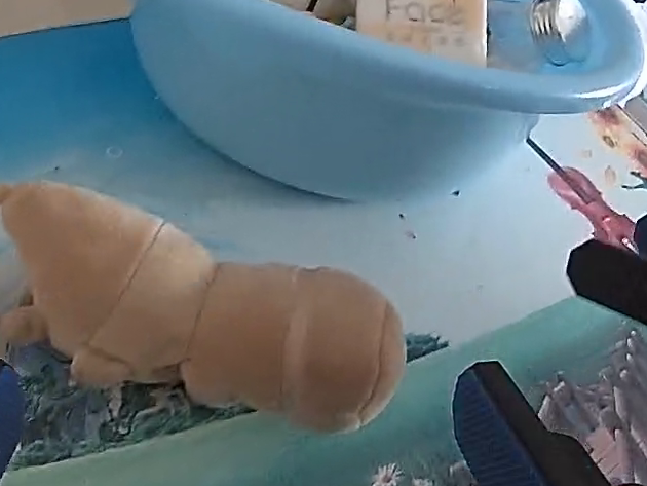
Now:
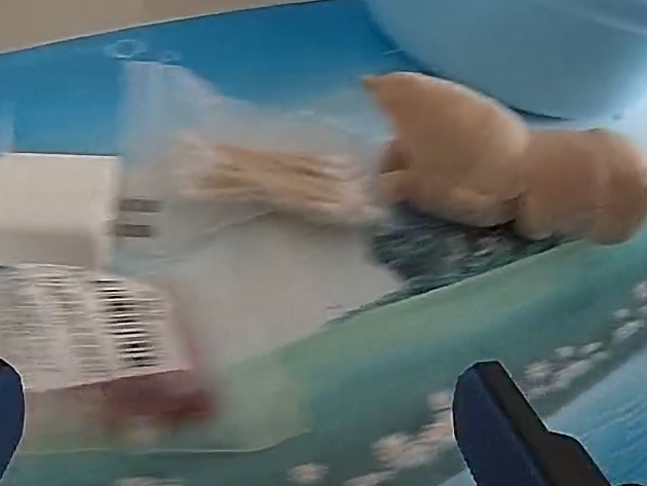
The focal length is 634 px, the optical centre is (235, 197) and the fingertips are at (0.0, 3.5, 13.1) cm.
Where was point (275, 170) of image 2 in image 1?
out of view
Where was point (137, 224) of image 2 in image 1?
out of view
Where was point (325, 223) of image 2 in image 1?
out of view
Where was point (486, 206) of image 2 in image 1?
[122, 371]
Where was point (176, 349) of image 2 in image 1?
out of view
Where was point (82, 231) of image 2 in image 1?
out of view
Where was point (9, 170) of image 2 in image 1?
out of view
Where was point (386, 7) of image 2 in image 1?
[144, 47]
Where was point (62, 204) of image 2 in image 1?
out of view
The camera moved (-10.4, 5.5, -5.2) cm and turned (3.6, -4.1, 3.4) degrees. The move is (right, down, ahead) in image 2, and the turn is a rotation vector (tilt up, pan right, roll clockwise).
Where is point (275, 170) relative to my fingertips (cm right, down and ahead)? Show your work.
Match in image 1: out of view, so can't triangulate
Depth ~ 21.9 cm
Right of the camera = (x - centre x) * depth / focal length = (275 - 235) * 21.9 / 634 = 1.4 cm
Down from the camera = (y - centre y) * depth / focal length = (170 - 197) * 21.9 / 634 = -0.9 cm
Offset = (right, down, depth) - fingertips = (1.4, -0.9, 21.9) - (0.0, 3.5, 13.1) = (1.4, -4.4, 8.8) cm
Between the fingers? no
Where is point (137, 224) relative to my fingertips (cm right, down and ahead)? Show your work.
Match in image 1: out of view, so can't triangulate
Depth ~ 21.4 cm
Right of the camera = (x - centre x) * depth / focal length = (137 - 235) * 21.4 / 634 = -3.3 cm
Down from the camera = (y - centre y) * depth / focal length = (224 - 197) * 21.4 / 634 = 0.9 cm
Offset = (right, down, depth) - fingertips = (-3.3, 0.9, 21.4) - (0.0, 3.5, 13.1) = (-3.3, -2.6, 8.3) cm
Between the fingers? no
